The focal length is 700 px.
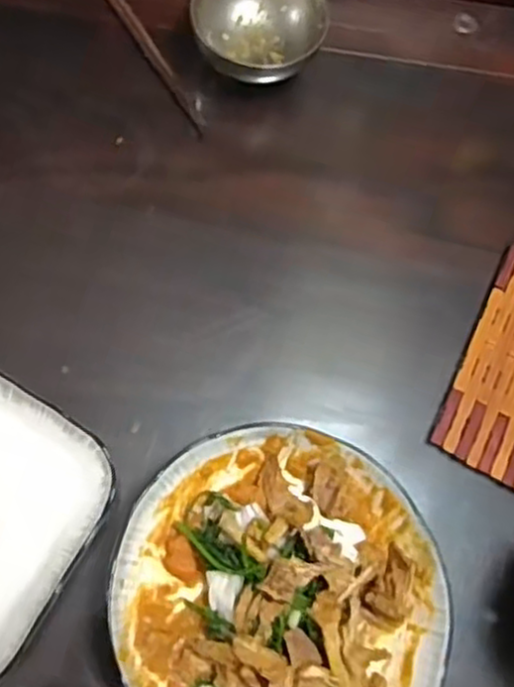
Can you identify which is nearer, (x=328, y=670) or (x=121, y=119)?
(x=328, y=670)

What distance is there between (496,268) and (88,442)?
15.09 inches

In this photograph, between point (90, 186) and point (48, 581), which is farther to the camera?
point (90, 186)

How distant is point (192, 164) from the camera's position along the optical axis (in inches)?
25.13

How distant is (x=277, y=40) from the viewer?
668 mm

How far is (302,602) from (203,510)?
90 mm

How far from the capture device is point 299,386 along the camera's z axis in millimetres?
591

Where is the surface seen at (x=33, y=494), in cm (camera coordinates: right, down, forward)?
(-16.6, 10.9, 51.1)

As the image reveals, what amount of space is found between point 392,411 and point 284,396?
0.290 feet

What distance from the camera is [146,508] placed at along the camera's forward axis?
49.1 cm

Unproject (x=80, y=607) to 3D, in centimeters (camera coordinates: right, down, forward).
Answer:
(-14.0, 20.4, 55.6)

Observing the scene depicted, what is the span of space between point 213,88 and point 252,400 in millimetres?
329

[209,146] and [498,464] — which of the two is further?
[209,146]

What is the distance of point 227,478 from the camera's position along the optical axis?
0.528 meters

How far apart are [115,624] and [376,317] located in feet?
1.044

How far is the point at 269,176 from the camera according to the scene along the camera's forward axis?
25.76 inches

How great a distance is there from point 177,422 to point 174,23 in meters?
0.408

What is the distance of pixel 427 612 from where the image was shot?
1.659 ft

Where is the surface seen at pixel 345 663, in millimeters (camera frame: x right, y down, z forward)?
(54, 206, 485)

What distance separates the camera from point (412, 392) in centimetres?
59.8

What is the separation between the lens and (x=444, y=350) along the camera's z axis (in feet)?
2.006

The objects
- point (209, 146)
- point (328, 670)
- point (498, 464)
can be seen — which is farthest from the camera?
point (209, 146)

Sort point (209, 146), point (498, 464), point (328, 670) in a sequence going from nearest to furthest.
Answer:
point (328, 670) < point (498, 464) < point (209, 146)
